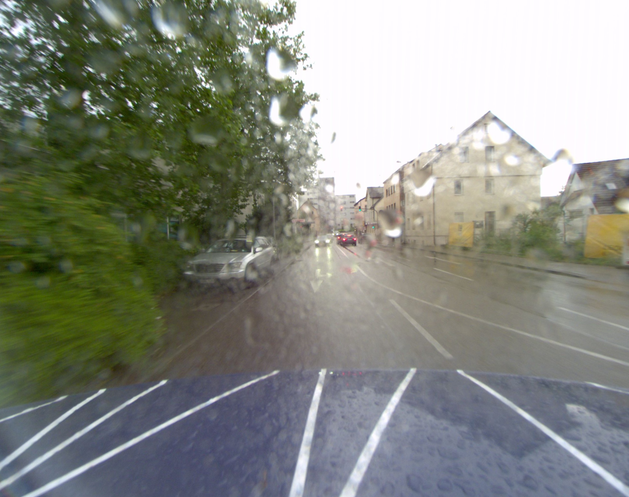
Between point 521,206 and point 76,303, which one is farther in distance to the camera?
point 521,206

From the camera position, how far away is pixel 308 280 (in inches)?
398

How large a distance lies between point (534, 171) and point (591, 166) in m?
13.2

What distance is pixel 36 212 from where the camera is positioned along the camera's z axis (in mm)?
3210

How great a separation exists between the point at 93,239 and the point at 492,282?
27.0 metres

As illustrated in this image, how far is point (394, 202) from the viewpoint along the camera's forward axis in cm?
3737

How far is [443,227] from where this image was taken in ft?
75.1

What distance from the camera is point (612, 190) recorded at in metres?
25.3

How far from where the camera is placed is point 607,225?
32.3ft

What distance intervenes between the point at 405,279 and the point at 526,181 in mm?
21291

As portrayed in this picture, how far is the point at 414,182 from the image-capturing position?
28082mm

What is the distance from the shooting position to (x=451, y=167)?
22444 millimetres

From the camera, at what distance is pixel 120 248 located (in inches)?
136

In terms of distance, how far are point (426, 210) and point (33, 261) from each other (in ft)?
86.8

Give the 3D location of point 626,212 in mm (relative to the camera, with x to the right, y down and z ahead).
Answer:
(20050, -2301, 16081)

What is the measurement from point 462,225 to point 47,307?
69.8 ft

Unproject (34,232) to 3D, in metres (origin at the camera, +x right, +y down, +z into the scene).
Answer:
(-3.05, -0.18, 3.02)

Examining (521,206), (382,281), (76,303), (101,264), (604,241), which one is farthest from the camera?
(521,206)

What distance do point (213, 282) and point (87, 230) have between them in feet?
14.5

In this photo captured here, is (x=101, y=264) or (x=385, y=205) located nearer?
(x=101, y=264)

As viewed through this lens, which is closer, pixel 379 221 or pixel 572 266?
pixel 572 266

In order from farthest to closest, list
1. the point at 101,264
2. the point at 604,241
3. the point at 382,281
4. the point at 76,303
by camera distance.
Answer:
the point at 604,241, the point at 382,281, the point at 101,264, the point at 76,303

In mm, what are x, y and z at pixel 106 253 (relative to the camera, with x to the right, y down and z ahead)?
(-2682, 59, 3564)
